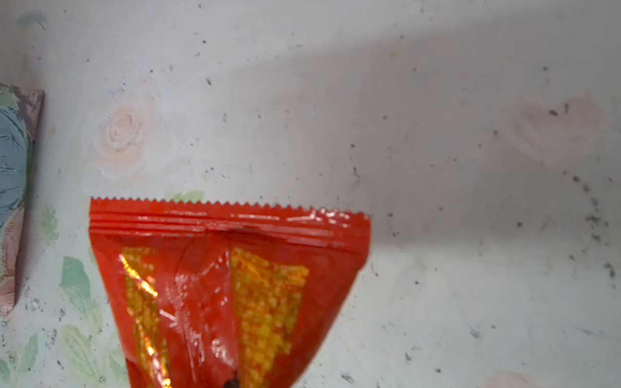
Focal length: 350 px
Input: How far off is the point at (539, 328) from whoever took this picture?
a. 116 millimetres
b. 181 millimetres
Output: b
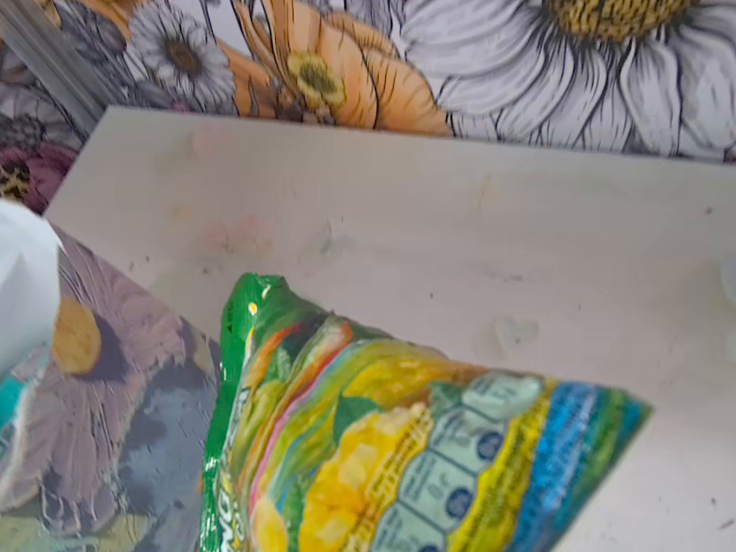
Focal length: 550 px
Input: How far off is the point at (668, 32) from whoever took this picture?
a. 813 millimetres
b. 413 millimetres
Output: b
